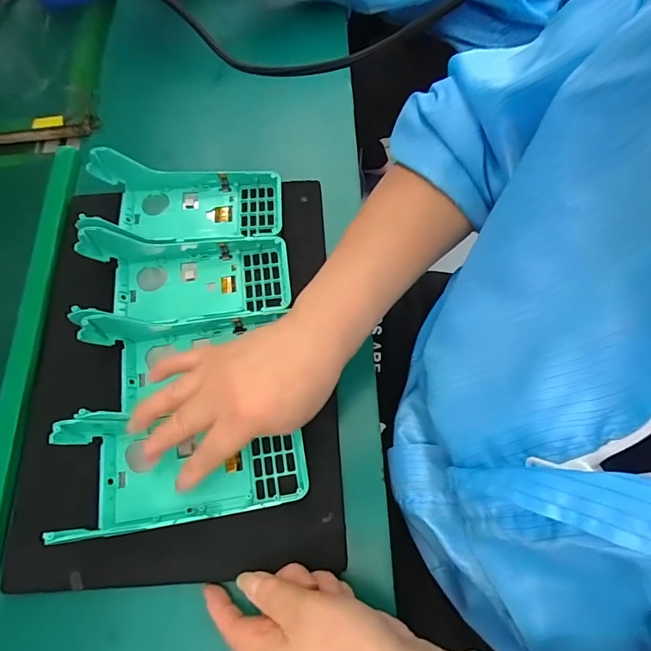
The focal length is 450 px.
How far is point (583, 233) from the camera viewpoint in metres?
0.220

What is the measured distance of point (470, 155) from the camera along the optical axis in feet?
0.950

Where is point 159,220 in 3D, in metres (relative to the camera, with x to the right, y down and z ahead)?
(-0.158, -0.100, 0.425)

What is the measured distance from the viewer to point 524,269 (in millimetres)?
248

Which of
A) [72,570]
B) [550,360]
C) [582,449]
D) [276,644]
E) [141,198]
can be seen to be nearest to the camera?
[582,449]

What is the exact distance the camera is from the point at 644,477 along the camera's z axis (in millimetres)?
153

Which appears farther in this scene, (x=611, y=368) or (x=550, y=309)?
(x=550, y=309)

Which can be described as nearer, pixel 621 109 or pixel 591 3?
pixel 621 109

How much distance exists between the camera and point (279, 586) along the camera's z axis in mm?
283

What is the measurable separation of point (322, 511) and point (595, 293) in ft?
0.771

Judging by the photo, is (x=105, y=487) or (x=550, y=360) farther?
(x=105, y=487)

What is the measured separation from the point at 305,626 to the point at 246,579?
59mm

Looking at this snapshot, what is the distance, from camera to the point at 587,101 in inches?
8.01

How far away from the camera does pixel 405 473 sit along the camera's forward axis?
372 mm

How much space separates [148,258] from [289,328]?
0.187 metres

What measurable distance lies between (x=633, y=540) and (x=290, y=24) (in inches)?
29.17

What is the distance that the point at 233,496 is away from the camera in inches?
13.14

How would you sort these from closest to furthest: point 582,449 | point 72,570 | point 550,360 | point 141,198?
point 582,449 → point 550,360 → point 72,570 → point 141,198

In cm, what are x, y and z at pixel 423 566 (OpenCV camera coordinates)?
(8.7, 21.3, 39.7)

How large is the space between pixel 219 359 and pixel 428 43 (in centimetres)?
66.2

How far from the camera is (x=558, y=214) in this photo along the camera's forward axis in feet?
0.746

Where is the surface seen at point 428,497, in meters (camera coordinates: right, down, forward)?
(0.081, 0.135, 0.353)

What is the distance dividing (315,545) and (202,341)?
185 millimetres
